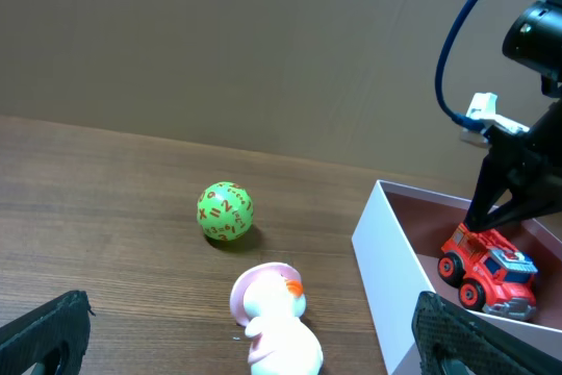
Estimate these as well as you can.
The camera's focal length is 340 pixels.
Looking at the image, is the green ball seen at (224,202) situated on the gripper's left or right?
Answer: left
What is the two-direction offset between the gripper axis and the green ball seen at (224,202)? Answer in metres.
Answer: left 0.031 m / down 0.097 m
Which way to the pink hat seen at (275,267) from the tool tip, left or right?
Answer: right
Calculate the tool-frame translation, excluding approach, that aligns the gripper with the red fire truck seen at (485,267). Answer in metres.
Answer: right 0.243 m / down 0.157 m
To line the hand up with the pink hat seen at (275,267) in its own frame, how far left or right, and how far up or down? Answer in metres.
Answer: right 0.019 m / down 0.120 m
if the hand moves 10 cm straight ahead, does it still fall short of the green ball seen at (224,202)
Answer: yep
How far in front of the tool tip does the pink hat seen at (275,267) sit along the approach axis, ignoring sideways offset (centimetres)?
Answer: 16.5 cm
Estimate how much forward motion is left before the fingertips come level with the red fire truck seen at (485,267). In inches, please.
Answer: 8.2 in
